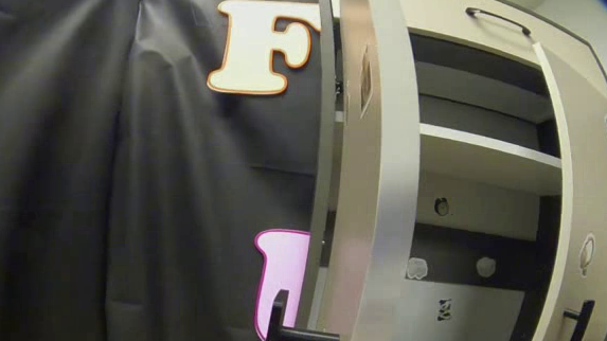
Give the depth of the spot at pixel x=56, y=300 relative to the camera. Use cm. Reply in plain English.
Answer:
The estimated depth of the spot at pixel x=56, y=300 from the camera is 43.1cm.
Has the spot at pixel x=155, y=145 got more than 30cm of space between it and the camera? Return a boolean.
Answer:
true
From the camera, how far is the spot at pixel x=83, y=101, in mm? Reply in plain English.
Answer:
The z-distance from the camera to the spot at pixel x=83, y=101 is 564mm.
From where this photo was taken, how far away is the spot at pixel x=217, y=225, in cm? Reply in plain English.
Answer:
The distance between the lens and the spot at pixel x=217, y=225 is 70.7cm.
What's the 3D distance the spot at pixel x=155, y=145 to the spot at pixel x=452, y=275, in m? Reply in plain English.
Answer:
As the crow flies, the spot at pixel x=155, y=145 to the spot at pixel x=452, y=275 is 0.712m.
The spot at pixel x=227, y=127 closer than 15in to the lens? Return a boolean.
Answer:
false
